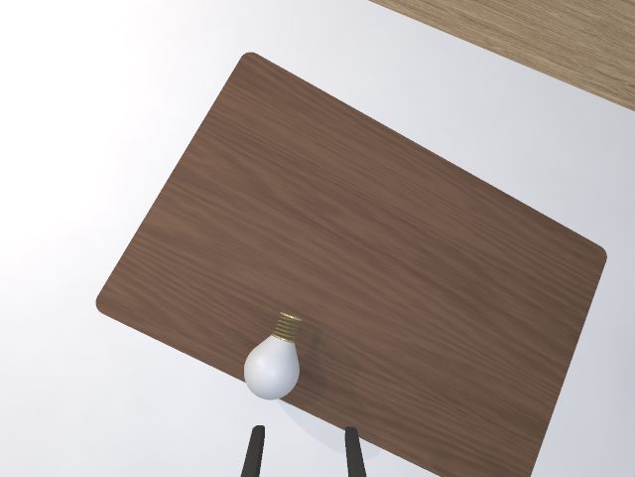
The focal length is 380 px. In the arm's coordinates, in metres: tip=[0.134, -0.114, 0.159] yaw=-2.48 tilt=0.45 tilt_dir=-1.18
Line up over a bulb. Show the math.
Bulb: pixel (274, 362)
Spot straight below the gripper: (286, 371)
Offset right in the picture ≈ -0.008 m
Offset up in the picture ≈ 0.006 m
Picture right, in the arm's axes = (cos(yaw), sin(yaw)) = (cos(-2.48), sin(-2.48)) = (-0.789, -0.614)
Picture up, in the arm's axes = (-sin(yaw), cos(yaw)) = (0.614, -0.789)
Move = offset right * picture right + offset up * picture up = -0.008 * (-0.789, -0.614) + 0.006 * (0.614, -0.789) = (0.010, 0.000) m
Goal = tip + move = (0.134, -0.114) + (0.010, 0.000) = (0.144, -0.114) m
Distance to move = sqrt(0.010^2 + 0.000^2) = 0.010 m
Already lined up (within 0.02 m)? 0.010 < 0.02, so yes
